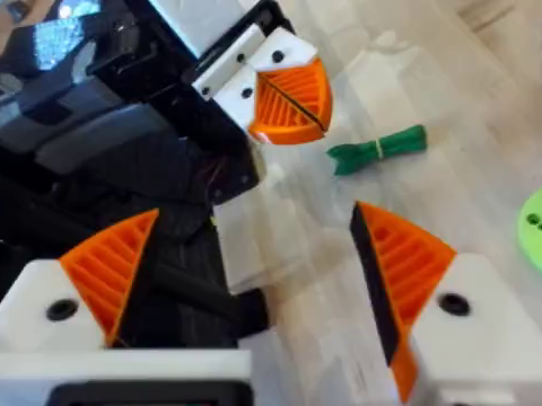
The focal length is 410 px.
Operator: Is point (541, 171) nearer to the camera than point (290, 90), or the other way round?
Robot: point (290, 90)
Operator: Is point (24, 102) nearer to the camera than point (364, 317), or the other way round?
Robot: point (364, 317)
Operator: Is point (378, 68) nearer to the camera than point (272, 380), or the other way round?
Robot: point (272, 380)
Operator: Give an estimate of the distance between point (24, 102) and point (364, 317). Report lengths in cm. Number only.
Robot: 43.9
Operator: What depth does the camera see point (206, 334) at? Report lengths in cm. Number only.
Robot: 45.8
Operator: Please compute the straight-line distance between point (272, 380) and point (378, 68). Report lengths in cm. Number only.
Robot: 37.4
